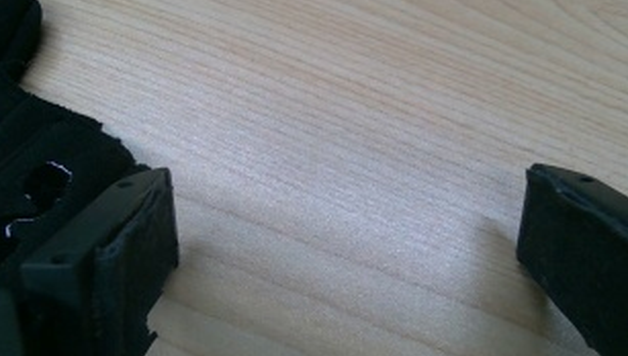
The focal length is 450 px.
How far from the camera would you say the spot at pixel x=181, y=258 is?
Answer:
4.1 inches
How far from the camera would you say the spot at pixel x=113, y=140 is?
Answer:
4.2 inches
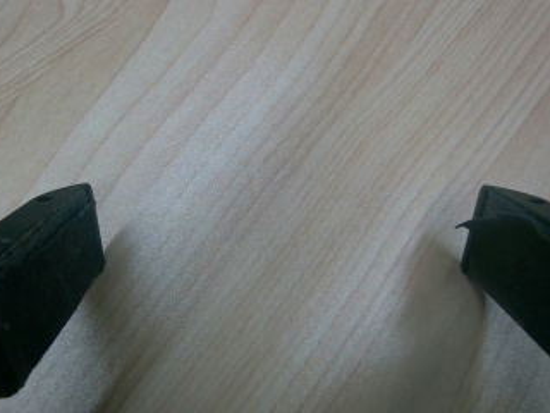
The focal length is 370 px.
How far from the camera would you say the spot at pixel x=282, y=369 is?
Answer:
3.4 inches
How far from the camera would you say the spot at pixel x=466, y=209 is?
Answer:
4.1 inches
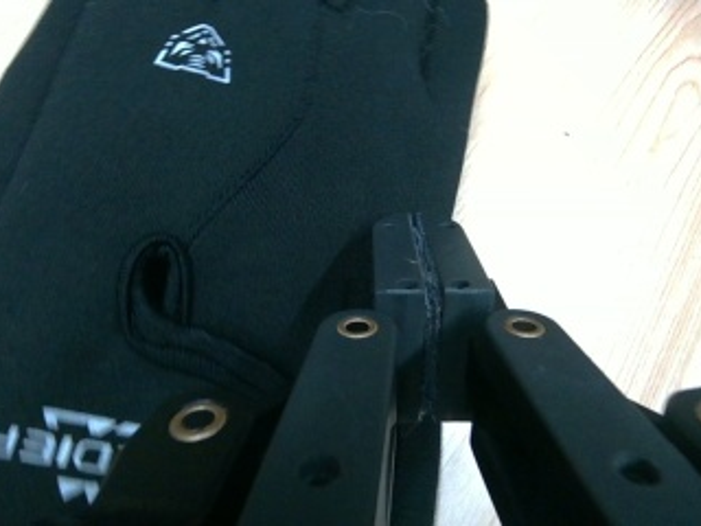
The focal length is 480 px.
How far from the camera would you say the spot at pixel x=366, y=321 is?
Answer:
3.1 inches
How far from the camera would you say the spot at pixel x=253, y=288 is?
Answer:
4.1 inches
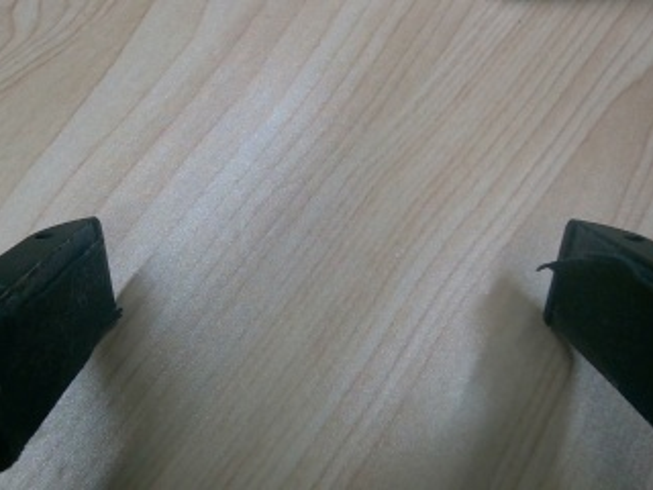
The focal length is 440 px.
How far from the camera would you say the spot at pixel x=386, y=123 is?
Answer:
4.6 inches
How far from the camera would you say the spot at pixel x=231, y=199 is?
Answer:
4.1 inches
